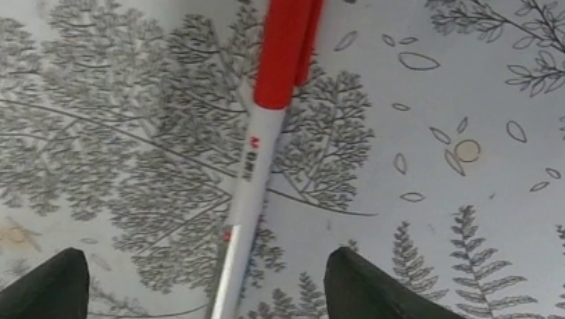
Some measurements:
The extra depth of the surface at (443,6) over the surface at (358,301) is 0.056m.
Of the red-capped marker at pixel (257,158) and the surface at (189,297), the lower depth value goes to the red-capped marker at pixel (257,158).
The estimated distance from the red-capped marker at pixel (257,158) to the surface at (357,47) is 0.044m.
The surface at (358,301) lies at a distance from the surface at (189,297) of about 0.119m.
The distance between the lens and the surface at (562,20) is 0.170m.
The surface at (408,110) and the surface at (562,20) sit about 0.045m from each other.
